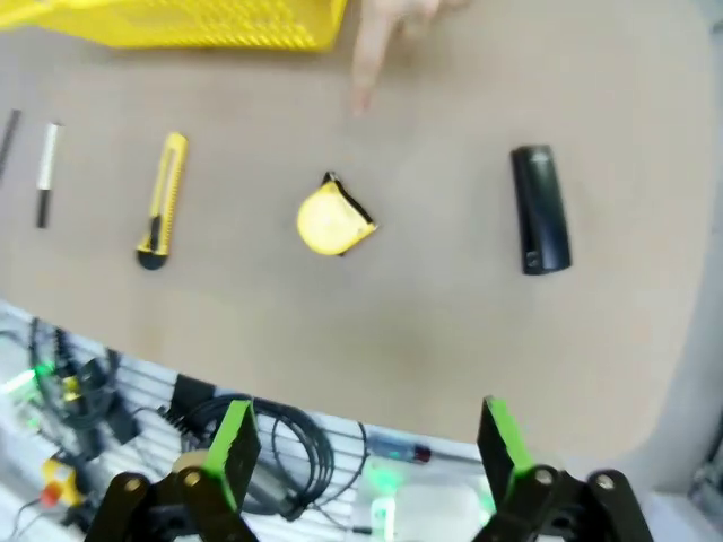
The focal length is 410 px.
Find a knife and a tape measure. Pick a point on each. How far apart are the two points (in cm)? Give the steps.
Knife: pixel (163, 199), depth ≈ 38.4 cm
Tape measure: pixel (333, 220), depth ≈ 35.7 cm
Difference in the image plane ≈ 18.3 cm
Depth difference = 38.4 - 35.7 = 2.7 cm
Total distance = √(difference in the image plane² + depth difference²) = √(18.3² + 2.7²) = 18.5 cm
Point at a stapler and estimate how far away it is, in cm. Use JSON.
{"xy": [539, 208], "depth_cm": 31.7}
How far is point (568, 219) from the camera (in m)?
0.359
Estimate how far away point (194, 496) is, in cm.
8.3
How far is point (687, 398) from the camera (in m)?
1.262
